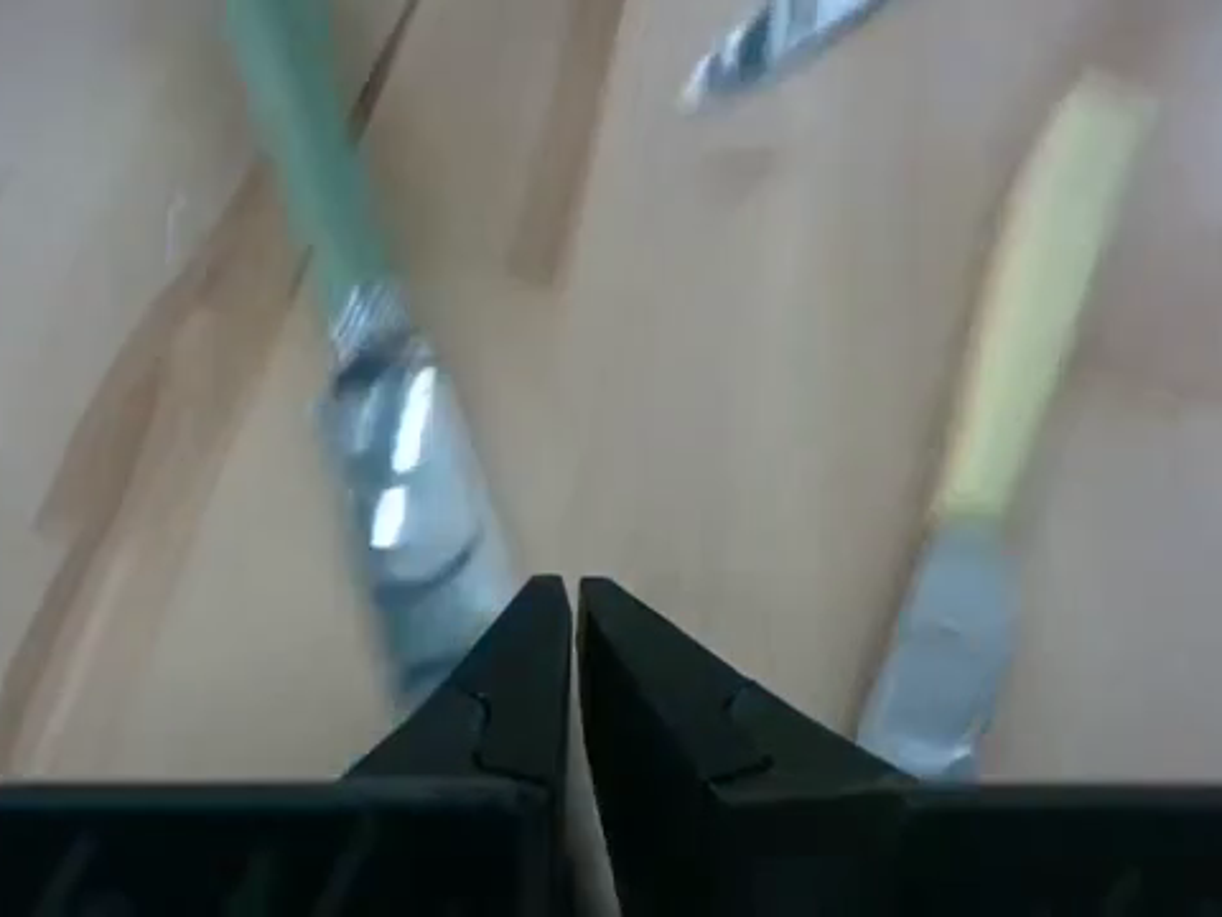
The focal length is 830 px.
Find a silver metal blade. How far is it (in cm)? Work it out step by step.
Position in the image: (930, 709)
Edge pixels: (895, 634), (1004, 667)
Size in the image = sqrt((1004 - 895)^2 + (667 - 634)^2) = 114 px
Physical size ≈ 1.7 cm
Distance = focal length * physical size / size in the image = 830 * 1.7 / 114 = 12.4 cm
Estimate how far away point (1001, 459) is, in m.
0.14
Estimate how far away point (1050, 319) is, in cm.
15.0
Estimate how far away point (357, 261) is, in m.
0.14
